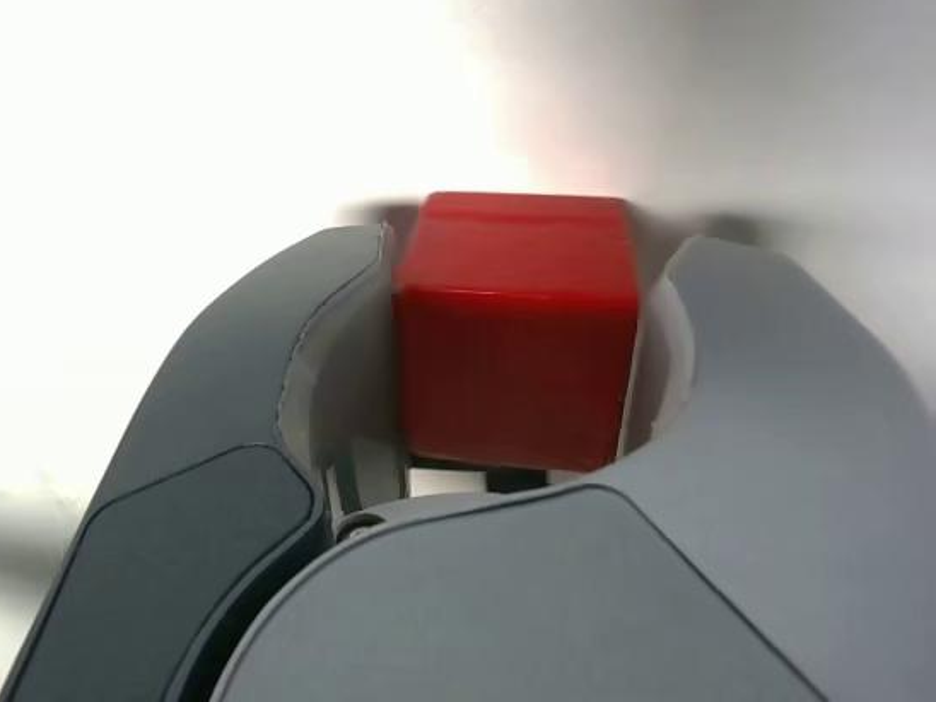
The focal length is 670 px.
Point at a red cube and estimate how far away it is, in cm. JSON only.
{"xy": [514, 284], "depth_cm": 10.8}
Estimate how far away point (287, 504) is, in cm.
6.9
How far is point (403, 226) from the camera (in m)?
0.15
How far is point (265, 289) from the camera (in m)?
0.10
